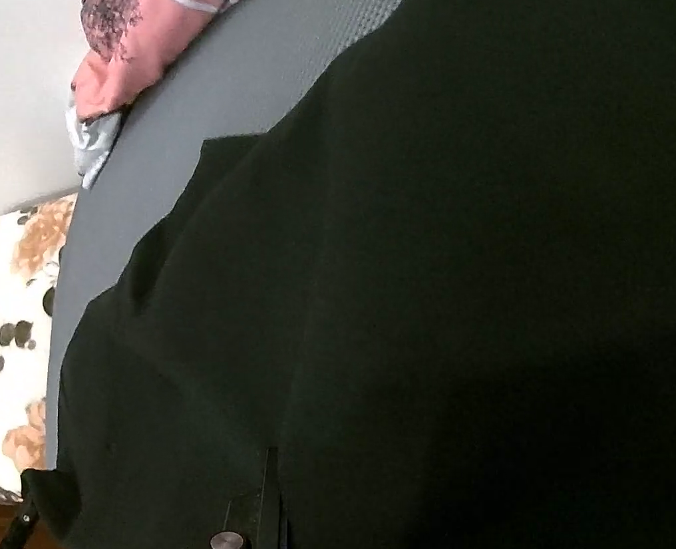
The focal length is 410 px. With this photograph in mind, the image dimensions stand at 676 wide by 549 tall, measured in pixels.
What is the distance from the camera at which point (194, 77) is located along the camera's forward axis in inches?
13.49

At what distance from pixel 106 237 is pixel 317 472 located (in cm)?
41.8

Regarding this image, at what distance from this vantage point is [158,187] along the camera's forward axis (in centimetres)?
31.7

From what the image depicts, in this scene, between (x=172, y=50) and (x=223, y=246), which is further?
(x=172, y=50)

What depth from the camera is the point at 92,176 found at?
52.5cm

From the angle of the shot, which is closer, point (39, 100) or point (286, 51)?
point (286, 51)

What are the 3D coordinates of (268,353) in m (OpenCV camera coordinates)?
(-0.025, 0.028, 0.142)

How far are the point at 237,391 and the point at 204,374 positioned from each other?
0.020 meters

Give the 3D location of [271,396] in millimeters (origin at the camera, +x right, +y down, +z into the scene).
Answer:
(-23, 42, 135)

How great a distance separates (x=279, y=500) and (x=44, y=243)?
2.489 feet

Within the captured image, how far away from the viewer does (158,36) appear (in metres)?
0.317

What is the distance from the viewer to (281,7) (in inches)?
10.36

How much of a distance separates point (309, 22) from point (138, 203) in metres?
0.230

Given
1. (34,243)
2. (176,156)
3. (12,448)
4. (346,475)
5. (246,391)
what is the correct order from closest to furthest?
(346,475), (246,391), (176,156), (12,448), (34,243)

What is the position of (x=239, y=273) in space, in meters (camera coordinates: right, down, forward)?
(-0.040, -0.001, 0.162)

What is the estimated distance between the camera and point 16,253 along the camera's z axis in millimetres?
614

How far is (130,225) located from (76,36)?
389 mm

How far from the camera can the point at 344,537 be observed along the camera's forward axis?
0.070m

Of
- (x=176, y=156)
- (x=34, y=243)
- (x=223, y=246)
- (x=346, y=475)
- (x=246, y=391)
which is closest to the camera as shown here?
(x=346, y=475)

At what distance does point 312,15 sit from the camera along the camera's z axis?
0.227m

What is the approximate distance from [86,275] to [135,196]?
14.9 centimetres

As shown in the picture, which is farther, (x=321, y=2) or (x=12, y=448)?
(x=12, y=448)

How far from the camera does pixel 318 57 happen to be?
0.675 feet
